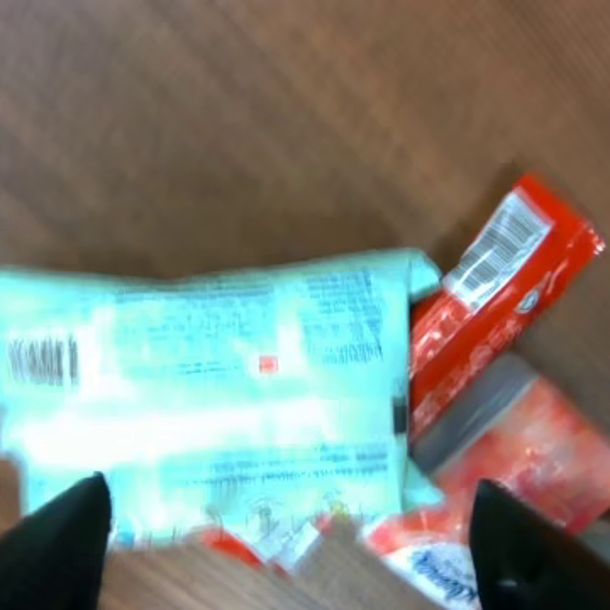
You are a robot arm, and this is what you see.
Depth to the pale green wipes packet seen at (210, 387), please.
Relative to the camera, the pale green wipes packet seen at (210, 387) sits at a depth of 5.3 inches.
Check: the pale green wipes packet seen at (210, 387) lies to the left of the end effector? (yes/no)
yes
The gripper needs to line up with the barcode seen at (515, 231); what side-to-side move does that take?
Centering the tool tip on the barcode seen at (515, 231) calls for a sideways translation of 2.5 inches to the right.
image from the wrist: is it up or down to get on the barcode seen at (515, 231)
Going by the hand-eye camera, the hand must shift toward the barcode seen at (515, 231) up.
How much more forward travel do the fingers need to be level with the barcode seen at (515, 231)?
The forward distance from the fingertips along the tool axis to the barcode seen at (515, 231) is 3.1 inches.
